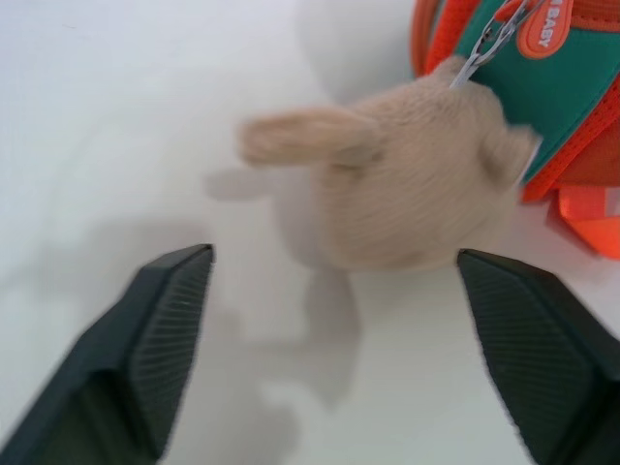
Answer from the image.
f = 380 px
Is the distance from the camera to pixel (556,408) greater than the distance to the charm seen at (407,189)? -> No.
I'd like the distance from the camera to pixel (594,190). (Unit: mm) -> Roughly 170 millimetres.
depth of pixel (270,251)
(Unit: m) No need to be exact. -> Roughly 0.16 metres.
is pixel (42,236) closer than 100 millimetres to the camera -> No.
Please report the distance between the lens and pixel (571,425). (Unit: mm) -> Roughly 61 millimetres.
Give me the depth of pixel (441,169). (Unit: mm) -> Roughly 119 millimetres.
